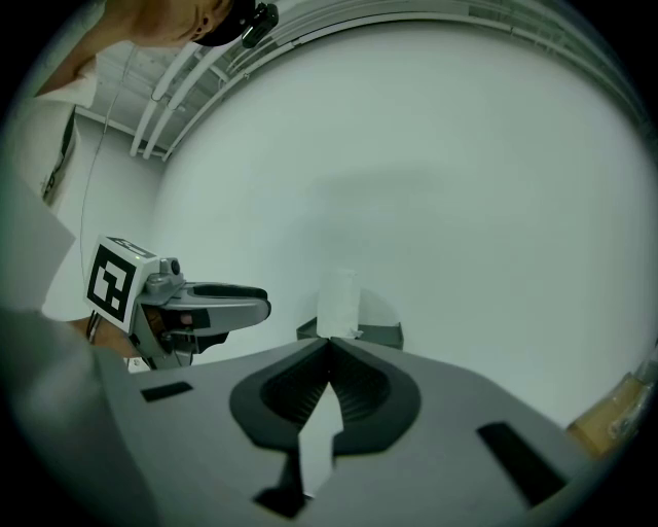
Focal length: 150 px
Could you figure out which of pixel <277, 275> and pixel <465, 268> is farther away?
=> pixel <277, 275>
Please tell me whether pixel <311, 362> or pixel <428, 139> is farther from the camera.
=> pixel <428, 139>
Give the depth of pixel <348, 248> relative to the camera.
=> 31.0 centimetres
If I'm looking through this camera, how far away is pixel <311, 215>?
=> 34.7 centimetres
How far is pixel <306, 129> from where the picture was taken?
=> 38.1 centimetres
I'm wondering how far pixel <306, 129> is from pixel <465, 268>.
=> 53.7 centimetres
